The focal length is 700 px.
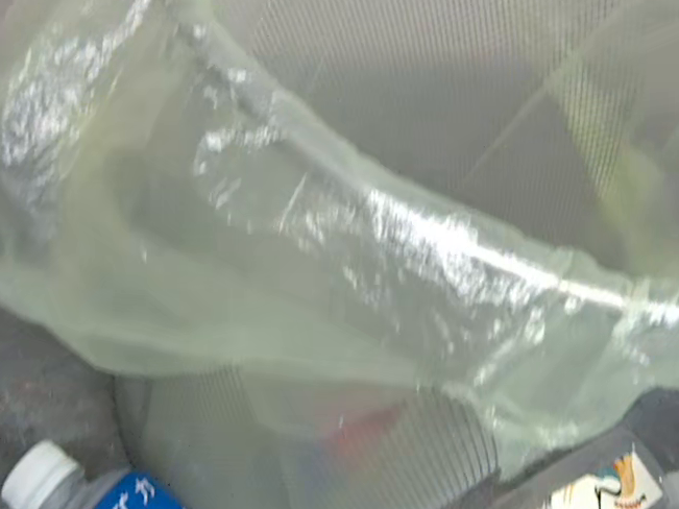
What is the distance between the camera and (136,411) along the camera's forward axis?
1.197ft

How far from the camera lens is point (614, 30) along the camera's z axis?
34.0cm

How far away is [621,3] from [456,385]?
0.25 metres

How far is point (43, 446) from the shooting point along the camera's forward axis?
337mm

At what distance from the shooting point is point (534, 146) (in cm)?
38.7

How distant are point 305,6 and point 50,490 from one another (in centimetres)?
25.3

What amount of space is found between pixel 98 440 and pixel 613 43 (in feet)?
1.09

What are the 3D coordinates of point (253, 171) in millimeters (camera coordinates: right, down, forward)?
(-19, -18, 155)

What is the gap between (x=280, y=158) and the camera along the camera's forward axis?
0.15 m

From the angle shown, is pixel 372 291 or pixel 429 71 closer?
pixel 372 291

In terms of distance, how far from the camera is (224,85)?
0.16 meters

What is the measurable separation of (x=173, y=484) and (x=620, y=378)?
0.26 meters

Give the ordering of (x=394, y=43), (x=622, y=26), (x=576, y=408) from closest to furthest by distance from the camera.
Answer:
(x=576, y=408), (x=622, y=26), (x=394, y=43)

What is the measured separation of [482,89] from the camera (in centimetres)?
39.4

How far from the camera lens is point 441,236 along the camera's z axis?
15.6 centimetres

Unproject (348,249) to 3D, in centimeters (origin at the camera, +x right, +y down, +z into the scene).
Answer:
(0.2, -0.2, 15.7)

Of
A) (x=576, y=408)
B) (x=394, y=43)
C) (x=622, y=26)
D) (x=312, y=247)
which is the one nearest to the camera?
(x=312, y=247)

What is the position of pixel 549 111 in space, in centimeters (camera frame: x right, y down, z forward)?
(11.3, -7.4, 37.8)

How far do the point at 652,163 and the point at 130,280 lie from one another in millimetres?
252

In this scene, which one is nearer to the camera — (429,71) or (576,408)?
(576,408)

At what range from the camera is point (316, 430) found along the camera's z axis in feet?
0.60
